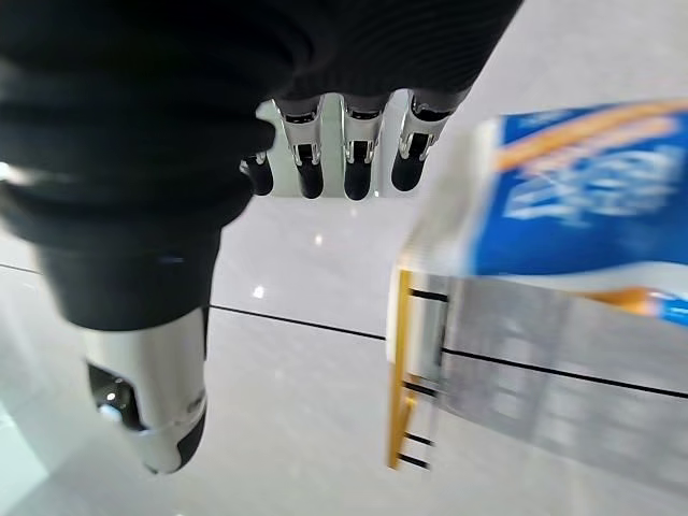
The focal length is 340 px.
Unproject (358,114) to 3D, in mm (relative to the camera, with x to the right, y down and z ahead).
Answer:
(12, -63, 135)

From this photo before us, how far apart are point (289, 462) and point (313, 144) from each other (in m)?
0.835

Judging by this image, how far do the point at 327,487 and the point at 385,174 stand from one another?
2.341ft

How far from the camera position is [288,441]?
77.9cm

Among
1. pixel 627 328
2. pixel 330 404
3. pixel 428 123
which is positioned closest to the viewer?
pixel 428 123

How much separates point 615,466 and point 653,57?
517 mm

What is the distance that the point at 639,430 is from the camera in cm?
44.6

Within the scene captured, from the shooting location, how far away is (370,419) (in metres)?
0.659

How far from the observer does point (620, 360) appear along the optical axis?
0.425 metres

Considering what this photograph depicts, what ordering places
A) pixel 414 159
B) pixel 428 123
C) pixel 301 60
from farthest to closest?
pixel 414 159, pixel 428 123, pixel 301 60

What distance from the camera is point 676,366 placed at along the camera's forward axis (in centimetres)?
39.8

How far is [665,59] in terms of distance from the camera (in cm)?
30.4

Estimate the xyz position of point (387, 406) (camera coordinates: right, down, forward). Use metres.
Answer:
(0.111, 0.246, 0.624)

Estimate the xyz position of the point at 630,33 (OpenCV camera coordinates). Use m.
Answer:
(0.283, -0.223, 0.309)

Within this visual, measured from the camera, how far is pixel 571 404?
1.561 ft

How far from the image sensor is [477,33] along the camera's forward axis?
0.244 ft

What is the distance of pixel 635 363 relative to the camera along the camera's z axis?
0.418 metres

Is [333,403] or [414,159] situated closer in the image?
[414,159]

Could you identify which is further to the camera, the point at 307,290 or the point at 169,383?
the point at 307,290

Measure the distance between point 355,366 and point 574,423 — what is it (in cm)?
33.5

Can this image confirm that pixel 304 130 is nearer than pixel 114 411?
No

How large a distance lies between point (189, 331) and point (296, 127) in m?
0.089

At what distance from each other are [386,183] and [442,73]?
403mm
